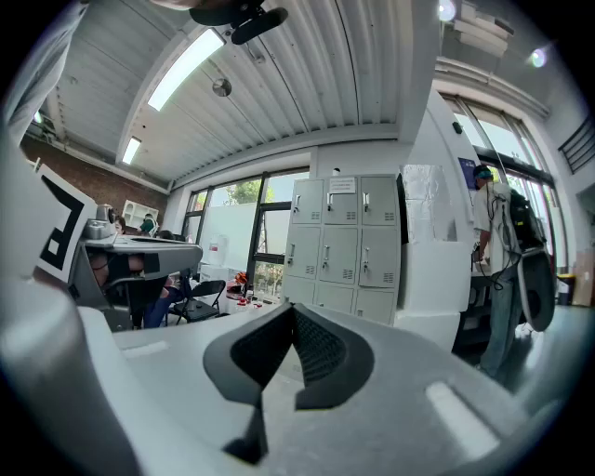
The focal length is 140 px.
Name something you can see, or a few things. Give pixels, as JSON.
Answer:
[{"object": "backpack", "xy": [526, 223]}]

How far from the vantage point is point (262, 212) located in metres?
2.19

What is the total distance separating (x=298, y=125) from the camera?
162.6 centimetres

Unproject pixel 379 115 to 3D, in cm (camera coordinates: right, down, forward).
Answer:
(102.5, -148.1, 126.4)

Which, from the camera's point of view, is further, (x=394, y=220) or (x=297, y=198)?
(x=297, y=198)

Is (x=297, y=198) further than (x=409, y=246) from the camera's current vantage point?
Yes

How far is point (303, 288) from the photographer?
106.0 centimetres

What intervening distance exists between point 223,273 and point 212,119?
2218mm

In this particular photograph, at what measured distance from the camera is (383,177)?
0.98 metres

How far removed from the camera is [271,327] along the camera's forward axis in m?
0.08

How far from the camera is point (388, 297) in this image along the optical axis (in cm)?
83.1

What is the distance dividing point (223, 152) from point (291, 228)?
218.2cm

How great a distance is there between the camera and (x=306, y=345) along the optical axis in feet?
0.28

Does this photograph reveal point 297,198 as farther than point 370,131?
No

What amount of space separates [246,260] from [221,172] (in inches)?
69.08

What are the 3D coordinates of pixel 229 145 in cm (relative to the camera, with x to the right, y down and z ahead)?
(-114.5, -153.5, 201.4)

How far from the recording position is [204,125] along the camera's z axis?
1587 millimetres

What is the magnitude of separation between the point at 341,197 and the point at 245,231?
1.66 metres
